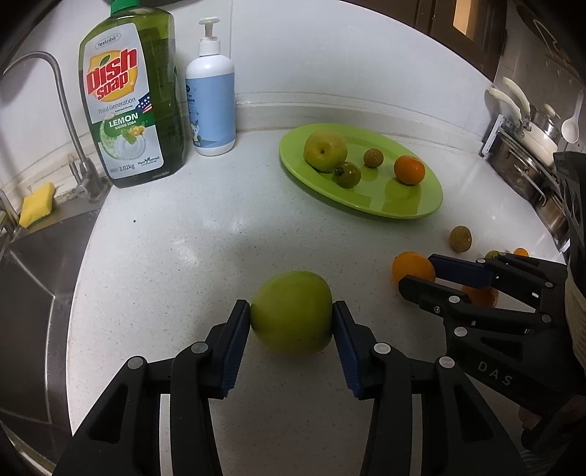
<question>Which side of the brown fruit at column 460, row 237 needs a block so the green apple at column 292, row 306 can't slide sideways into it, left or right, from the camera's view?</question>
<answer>left</answer>
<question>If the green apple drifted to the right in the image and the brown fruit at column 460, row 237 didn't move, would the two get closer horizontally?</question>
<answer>yes</answer>
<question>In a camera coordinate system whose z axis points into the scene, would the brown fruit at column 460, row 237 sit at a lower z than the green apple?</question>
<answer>no</answer>
